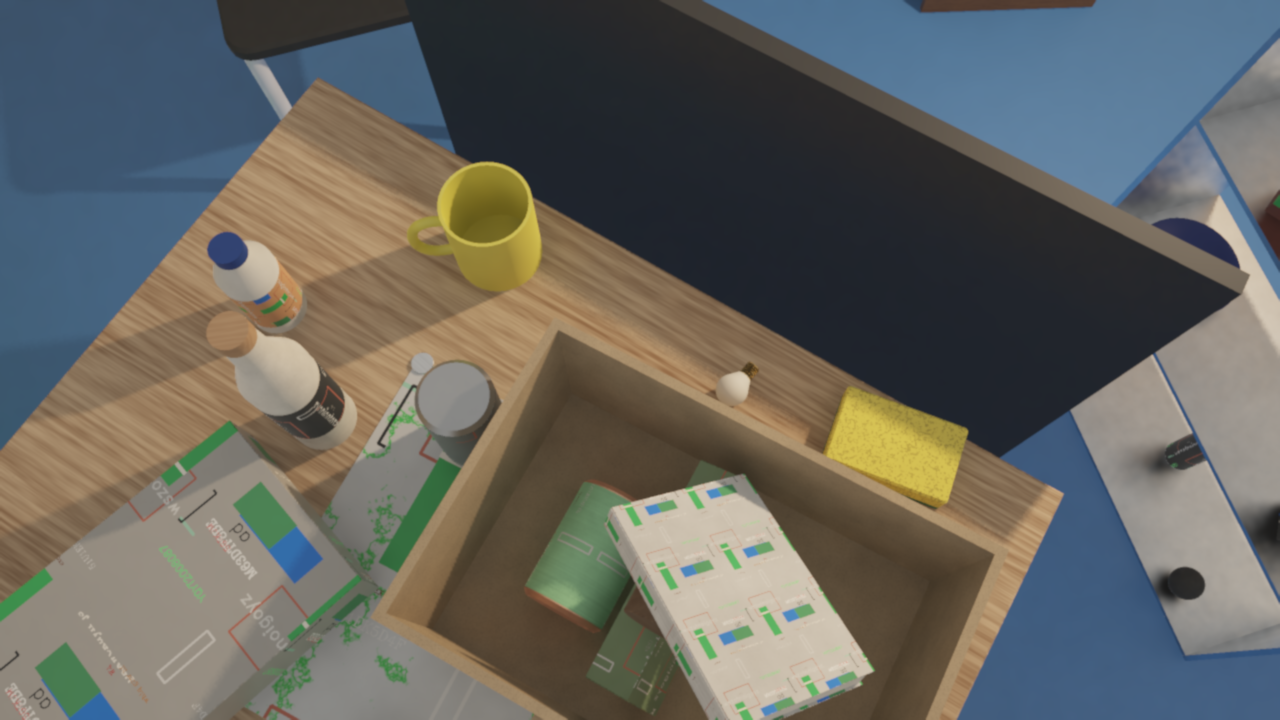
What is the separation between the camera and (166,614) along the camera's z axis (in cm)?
80.3

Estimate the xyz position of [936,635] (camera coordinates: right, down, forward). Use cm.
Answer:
(22.8, 21.2, 75.5)

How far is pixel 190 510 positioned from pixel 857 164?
66.6 cm

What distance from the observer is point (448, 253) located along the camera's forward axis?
94.9cm

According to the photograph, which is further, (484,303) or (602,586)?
(484,303)

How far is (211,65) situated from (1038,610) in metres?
1.965

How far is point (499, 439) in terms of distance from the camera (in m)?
0.758

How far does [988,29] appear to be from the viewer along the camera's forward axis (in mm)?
2122

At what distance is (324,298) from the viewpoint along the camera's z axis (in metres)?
0.960

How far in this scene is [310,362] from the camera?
0.793 metres

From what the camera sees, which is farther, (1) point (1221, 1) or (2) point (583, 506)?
(1) point (1221, 1)

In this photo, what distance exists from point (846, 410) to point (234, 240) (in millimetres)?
555

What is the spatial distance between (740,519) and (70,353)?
1635 millimetres

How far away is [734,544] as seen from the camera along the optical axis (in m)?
0.714

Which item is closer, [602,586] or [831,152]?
[602,586]

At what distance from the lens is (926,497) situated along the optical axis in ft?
2.854

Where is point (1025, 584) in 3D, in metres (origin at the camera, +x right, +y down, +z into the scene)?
(0.681, 0.397, 1.735)

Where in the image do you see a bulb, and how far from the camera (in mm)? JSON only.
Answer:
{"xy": [736, 385], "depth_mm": 900}

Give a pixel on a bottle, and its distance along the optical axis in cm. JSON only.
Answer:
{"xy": [284, 382], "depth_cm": 76.6}
